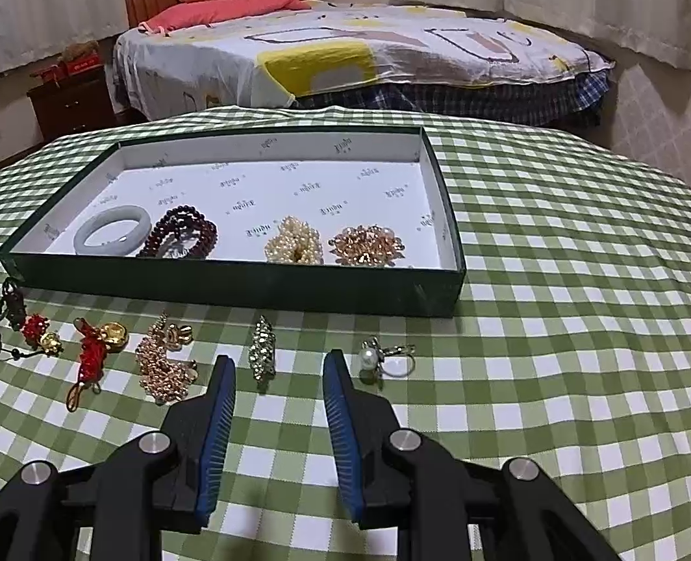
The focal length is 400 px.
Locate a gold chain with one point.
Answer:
(162, 360)

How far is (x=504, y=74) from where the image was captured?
0.856 metres

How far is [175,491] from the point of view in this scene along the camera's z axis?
61 millimetres

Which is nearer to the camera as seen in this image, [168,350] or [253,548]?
[253,548]

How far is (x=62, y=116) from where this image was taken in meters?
1.630

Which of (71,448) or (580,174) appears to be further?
(580,174)

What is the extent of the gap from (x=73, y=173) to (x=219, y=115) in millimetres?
229

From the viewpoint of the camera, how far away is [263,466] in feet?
0.510

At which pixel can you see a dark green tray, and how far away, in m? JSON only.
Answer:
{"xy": [223, 287], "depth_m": 0.216}

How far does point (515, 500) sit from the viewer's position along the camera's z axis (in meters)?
0.058

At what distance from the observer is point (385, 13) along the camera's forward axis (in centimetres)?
140.4

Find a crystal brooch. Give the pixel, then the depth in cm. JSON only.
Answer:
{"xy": [262, 352], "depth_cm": 19.3}

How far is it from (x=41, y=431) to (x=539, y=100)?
49.82 inches

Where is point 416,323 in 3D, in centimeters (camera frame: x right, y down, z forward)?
(4.0, 2.4, 22.0)

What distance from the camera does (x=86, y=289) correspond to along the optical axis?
232 millimetres

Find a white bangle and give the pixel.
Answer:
(111, 228)

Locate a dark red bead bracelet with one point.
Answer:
(179, 232)

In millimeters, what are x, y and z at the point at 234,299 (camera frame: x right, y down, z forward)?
(-63, 11, 223)

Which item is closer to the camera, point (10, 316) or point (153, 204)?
point (10, 316)

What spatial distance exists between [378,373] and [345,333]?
32mm

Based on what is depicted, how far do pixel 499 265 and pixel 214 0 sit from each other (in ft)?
7.538

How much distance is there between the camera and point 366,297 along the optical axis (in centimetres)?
21.4

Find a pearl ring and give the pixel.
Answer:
[378,355]
